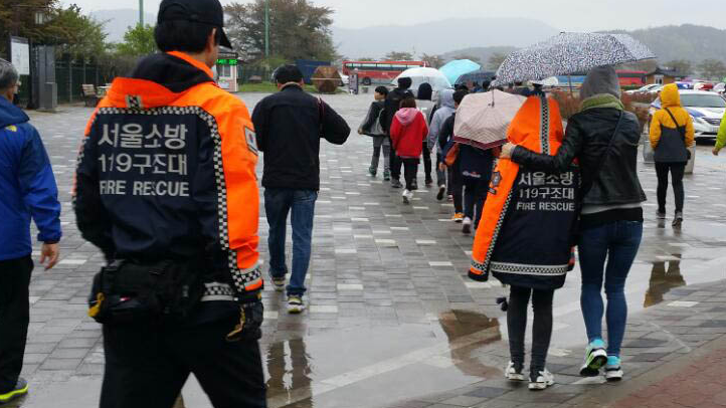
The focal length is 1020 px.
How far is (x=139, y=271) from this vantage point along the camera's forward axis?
3.16 meters

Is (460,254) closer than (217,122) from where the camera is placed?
No

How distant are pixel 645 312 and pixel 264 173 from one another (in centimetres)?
315

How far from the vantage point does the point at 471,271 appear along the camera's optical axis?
5682mm

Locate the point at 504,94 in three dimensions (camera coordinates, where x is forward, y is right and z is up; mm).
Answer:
(9267, 1294, 1000)

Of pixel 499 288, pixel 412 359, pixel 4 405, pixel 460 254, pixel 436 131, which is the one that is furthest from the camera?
pixel 436 131

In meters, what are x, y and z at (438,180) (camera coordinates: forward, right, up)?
(15.09, 1.13, 0.35)

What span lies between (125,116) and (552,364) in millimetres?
3866

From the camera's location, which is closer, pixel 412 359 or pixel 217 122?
pixel 217 122

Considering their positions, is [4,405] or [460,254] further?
[460,254]

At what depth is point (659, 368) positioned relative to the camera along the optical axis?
604 cm

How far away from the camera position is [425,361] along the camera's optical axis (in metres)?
6.50

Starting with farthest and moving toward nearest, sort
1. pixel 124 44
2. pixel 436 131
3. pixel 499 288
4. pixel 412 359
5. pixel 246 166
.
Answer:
pixel 124 44 > pixel 436 131 > pixel 499 288 > pixel 412 359 > pixel 246 166

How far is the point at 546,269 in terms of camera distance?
5443 mm

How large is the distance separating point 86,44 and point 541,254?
4267cm

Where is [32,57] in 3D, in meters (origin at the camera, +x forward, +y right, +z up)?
(34.53, -10.79, 4.82)

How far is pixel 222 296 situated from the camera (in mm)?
3194

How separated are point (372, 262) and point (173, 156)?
6741 millimetres

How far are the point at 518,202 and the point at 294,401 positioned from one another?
1.64 meters

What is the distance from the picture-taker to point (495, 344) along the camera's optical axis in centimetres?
695

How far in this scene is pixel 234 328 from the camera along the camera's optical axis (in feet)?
10.6

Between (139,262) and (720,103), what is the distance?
93.0ft

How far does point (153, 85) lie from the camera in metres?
3.24
